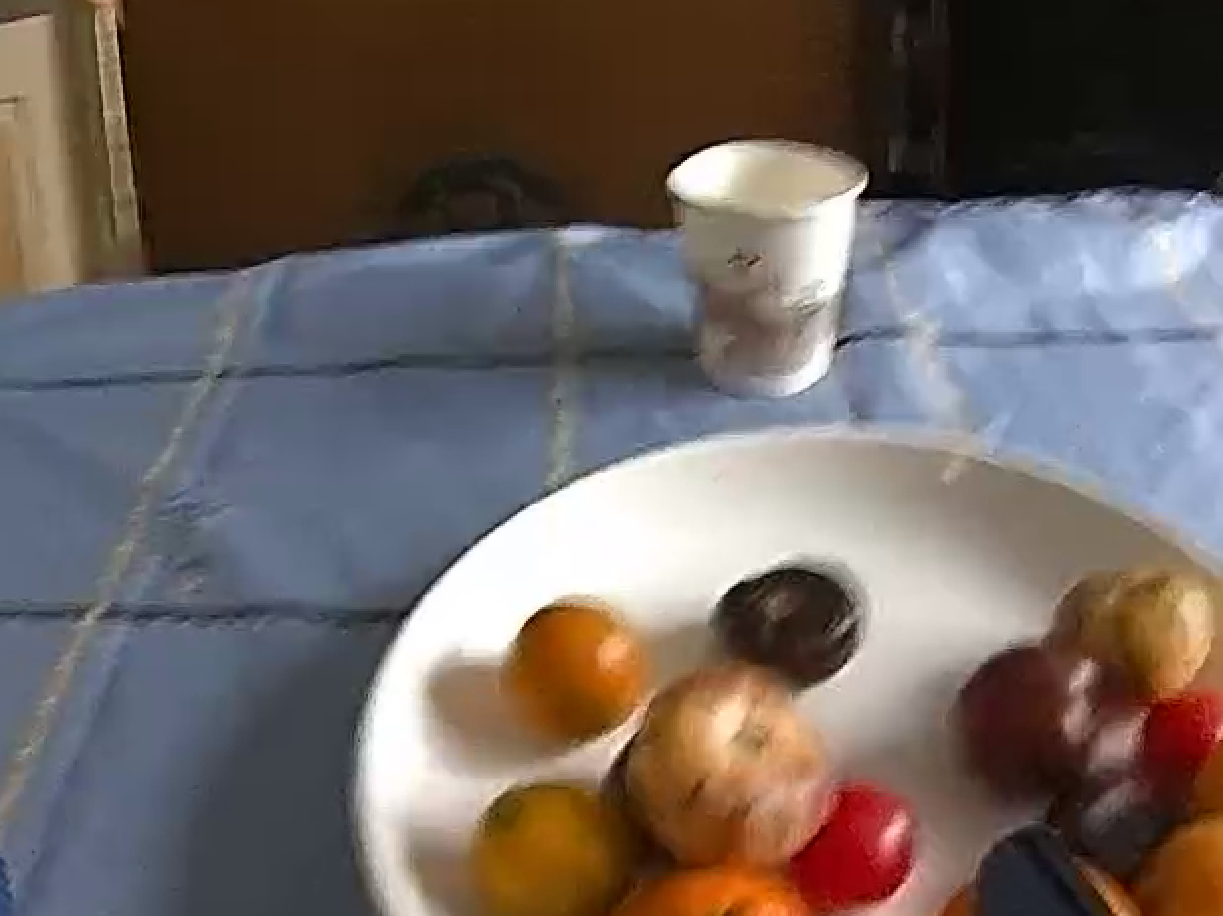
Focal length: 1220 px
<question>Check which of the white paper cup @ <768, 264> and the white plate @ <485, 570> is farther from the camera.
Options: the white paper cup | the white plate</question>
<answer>the white paper cup</answer>
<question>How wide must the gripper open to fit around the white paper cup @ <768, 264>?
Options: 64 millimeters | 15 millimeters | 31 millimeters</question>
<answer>64 millimeters</answer>
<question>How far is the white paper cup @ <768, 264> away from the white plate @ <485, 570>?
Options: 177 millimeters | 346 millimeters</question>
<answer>177 millimeters</answer>
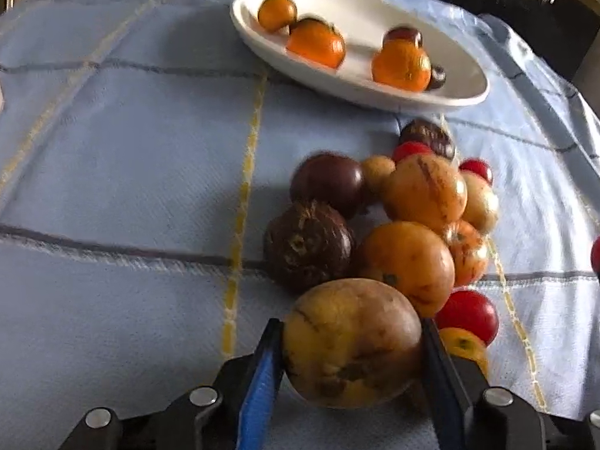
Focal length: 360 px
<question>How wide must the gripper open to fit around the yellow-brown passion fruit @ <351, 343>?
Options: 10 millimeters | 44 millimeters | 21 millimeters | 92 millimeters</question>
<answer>44 millimeters</answer>
